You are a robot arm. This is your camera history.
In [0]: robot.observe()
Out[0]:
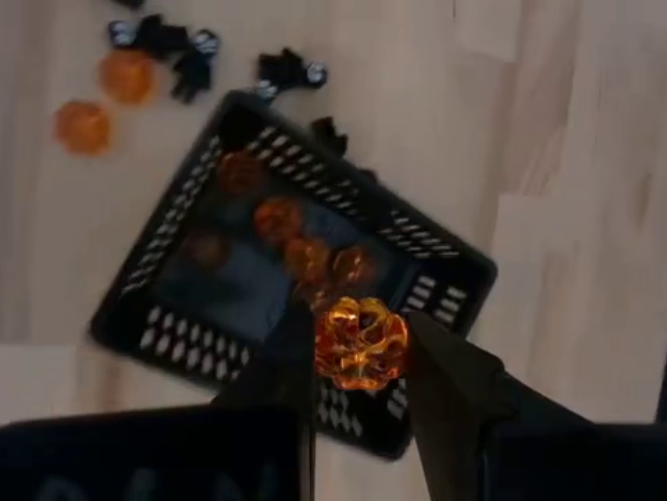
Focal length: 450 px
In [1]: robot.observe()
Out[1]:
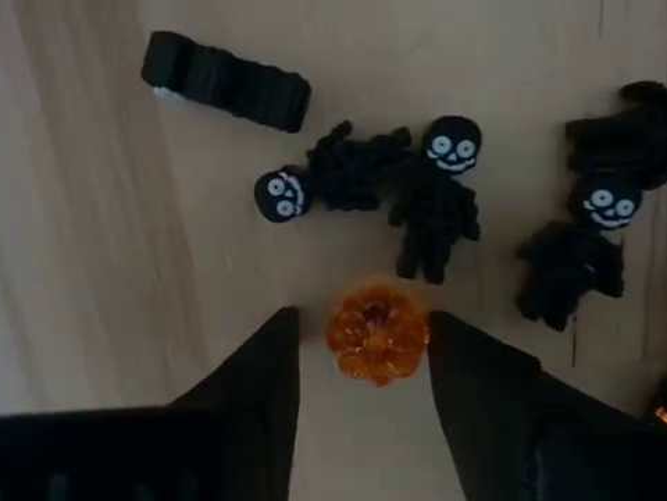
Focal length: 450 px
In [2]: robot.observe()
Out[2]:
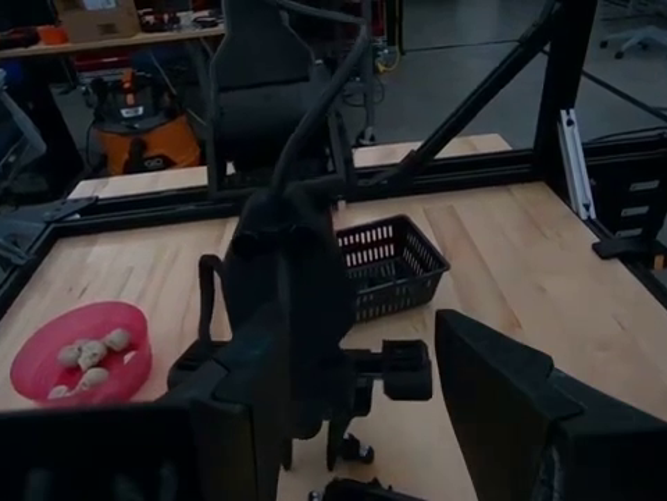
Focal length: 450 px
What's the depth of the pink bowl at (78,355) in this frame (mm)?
446
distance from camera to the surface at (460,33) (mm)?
4674
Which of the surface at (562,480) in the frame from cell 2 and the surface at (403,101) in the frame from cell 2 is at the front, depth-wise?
surface at (562,480) in the frame from cell 2
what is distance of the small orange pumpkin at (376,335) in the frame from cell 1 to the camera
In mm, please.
99
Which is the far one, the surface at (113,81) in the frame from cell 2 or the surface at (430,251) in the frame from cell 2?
surface at (113,81) in the frame from cell 2
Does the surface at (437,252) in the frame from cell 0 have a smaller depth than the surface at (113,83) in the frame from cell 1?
nope
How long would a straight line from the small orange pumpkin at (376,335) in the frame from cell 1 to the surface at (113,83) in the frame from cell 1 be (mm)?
79
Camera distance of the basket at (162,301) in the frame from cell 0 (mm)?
220
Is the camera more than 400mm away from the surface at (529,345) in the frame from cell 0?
nope
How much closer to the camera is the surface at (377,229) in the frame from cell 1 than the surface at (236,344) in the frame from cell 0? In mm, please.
129
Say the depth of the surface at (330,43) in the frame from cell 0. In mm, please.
237
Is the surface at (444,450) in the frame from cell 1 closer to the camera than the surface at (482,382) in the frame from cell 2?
nope
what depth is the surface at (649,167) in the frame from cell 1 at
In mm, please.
86
